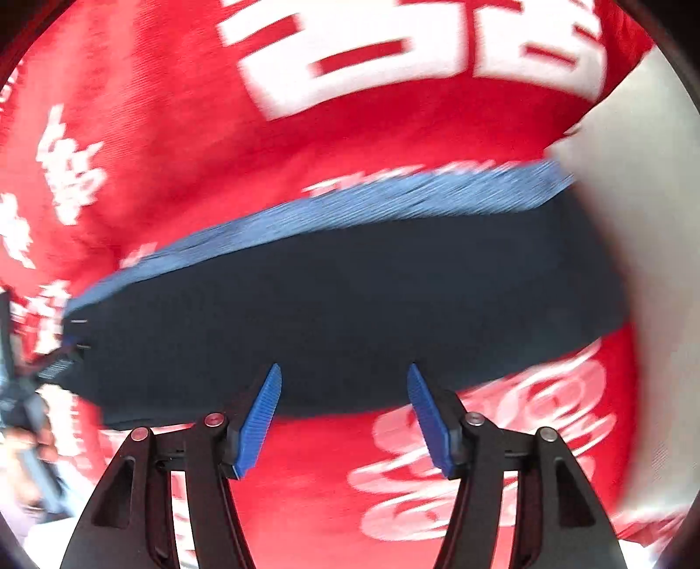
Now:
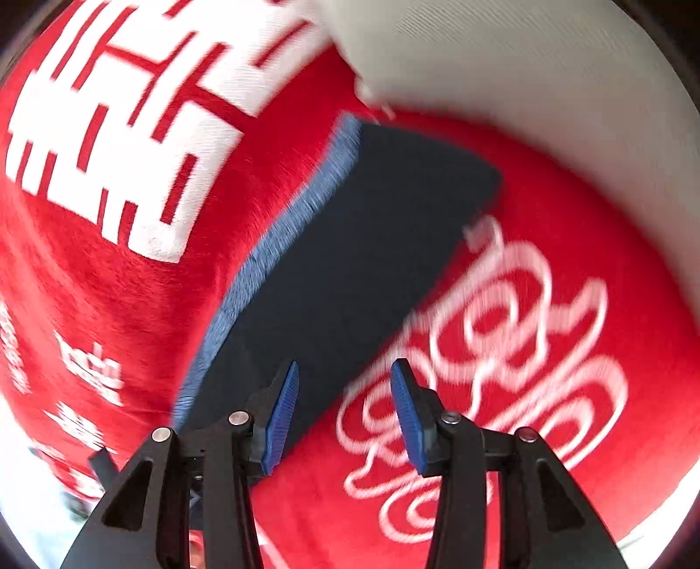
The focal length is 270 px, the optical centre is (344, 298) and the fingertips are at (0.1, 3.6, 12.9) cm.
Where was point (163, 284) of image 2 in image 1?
[237, 128]
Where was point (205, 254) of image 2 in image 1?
[306, 130]
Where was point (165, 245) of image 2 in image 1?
[286, 92]
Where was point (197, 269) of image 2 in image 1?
[287, 137]
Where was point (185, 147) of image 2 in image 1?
[414, 33]
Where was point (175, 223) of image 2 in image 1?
[322, 82]
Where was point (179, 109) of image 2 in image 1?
[446, 3]
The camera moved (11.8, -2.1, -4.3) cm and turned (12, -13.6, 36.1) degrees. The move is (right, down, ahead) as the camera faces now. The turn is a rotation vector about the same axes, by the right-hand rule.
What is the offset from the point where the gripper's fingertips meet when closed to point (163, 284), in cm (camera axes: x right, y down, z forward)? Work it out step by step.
Same point in image 1: (237, 128)
Lens distortion: too large to triangulate
Depth ~ 27.2 cm
Right of the camera ~ -21.8 cm
Down from the camera ~ -1.7 cm
From the fingertips = (right, down, depth) - fingertips = (-21.8, -1.7, 27.2) - (0.1, 3.6, 12.9) = (-21.9, -5.3, 14.3) cm
Would the fingertips close on that exact spot? no
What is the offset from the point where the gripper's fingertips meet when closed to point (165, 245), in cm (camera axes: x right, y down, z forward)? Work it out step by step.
Same point in image 1: (286, 92)
Lens distortion: too large to triangulate
Depth ~ 24.4 cm
Right of the camera ~ -19.6 cm
Down from the camera ~ -5.8 cm
From the fingertips = (right, down, depth) - fingertips = (-19.6, -5.8, 24.4) - (0.1, 3.6, 12.9) = (-19.7, -9.4, 11.5) cm
Would the fingertips close on that exact spot? no
